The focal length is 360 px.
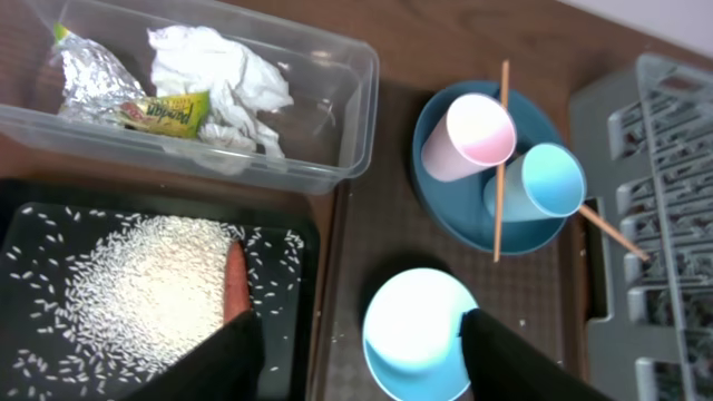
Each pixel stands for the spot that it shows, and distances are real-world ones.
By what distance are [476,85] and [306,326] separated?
323mm

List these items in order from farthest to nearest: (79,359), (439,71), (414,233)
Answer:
(439,71) → (414,233) → (79,359)

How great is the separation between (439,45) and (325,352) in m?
0.41

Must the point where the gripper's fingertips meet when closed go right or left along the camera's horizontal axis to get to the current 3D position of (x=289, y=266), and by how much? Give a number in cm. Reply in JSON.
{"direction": "left", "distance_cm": 6.8}

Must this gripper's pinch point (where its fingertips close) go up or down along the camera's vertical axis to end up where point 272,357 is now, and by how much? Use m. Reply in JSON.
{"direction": "down", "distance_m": 0.108}

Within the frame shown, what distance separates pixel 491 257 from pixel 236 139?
0.994ft

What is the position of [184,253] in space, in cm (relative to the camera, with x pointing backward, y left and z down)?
(-32.6, 15.8, 4.7)

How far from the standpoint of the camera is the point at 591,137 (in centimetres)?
47.3

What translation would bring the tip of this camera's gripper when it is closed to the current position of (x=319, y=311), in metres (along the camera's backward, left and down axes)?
(-0.255, 0.038, 0.073)

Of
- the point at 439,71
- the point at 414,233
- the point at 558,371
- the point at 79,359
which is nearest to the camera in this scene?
the point at 558,371

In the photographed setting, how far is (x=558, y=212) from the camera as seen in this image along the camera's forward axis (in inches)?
14.01

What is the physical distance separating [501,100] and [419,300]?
245 mm

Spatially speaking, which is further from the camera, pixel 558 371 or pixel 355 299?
pixel 355 299

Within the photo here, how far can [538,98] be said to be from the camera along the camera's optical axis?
50.6 cm

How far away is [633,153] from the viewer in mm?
414

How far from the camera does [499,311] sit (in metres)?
0.40

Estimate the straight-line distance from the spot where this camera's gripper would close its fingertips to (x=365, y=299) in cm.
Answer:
27.7

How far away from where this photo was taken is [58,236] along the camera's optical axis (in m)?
0.31

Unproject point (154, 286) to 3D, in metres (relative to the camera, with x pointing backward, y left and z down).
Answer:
(-0.313, 0.179, 0.075)

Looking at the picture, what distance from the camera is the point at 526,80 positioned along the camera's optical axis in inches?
20.03

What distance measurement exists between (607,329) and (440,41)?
0.41 m

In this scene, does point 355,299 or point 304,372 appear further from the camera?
point 355,299

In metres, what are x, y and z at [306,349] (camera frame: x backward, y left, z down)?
(-0.331, 0.048, 0.136)

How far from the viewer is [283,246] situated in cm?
35.6

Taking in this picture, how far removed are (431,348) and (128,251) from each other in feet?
0.98

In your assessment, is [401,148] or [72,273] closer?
[72,273]

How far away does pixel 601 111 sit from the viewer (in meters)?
0.47
